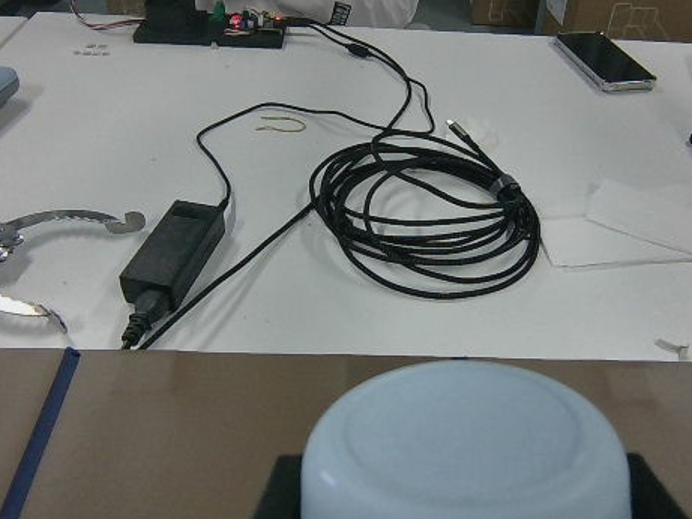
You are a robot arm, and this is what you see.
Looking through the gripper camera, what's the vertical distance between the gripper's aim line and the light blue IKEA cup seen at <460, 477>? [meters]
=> 0.024 m up
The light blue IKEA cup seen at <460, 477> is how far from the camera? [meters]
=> about 0.112 m
